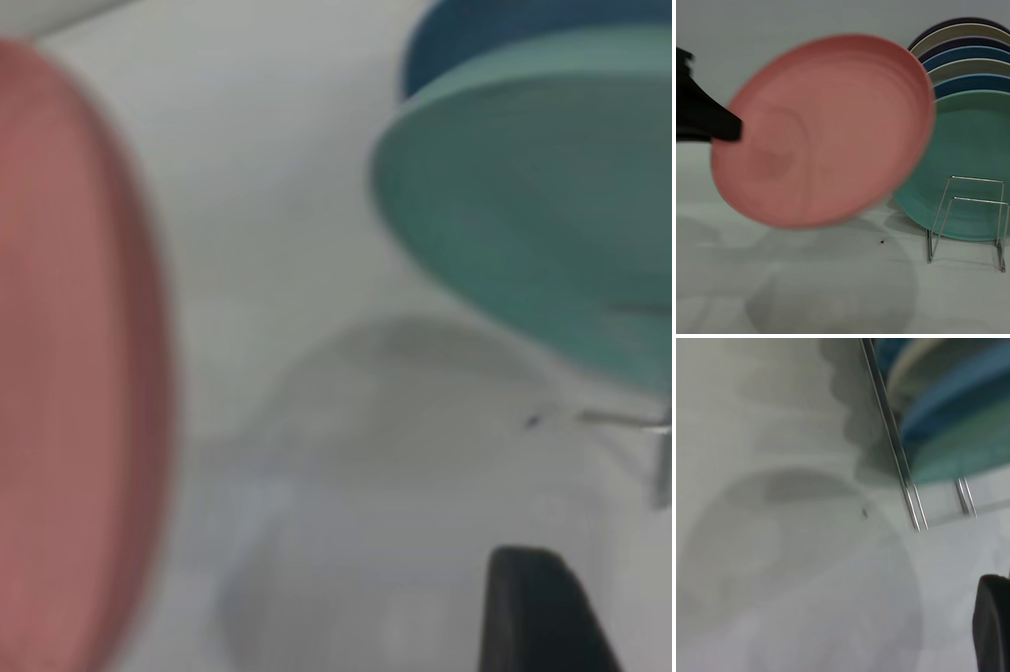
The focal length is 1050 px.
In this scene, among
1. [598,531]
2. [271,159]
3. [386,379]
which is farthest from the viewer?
[271,159]

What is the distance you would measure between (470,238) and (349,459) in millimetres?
162

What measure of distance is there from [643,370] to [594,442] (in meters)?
0.038

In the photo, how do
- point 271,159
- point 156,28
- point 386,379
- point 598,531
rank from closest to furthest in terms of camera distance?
point 598,531 → point 386,379 → point 271,159 → point 156,28

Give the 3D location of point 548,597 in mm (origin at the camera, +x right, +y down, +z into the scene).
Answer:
(22, 27, 111)

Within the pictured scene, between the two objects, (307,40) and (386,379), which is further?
(307,40)

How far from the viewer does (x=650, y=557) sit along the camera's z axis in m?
0.391

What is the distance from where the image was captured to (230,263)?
584 mm

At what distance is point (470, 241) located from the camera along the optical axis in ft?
1.165

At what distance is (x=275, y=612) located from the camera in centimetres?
47.6

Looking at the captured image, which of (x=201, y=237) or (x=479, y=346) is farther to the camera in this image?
(x=201, y=237)

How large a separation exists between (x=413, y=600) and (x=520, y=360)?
110 mm

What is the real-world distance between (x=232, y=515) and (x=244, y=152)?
0.220 meters

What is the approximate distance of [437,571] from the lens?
43.8 centimetres

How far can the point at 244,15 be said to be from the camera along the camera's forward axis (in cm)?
66.4

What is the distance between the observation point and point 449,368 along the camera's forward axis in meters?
0.472

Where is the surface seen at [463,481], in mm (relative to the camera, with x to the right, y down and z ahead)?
(53, 61, 446)

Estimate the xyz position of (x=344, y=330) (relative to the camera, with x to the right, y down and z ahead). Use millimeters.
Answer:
(4, -3, 516)

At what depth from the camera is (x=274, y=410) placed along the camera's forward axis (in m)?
0.523

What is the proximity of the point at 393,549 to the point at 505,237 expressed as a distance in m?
0.165

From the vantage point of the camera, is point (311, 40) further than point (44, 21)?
No

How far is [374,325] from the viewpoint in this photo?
506 mm

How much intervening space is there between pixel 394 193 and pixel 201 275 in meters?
0.276
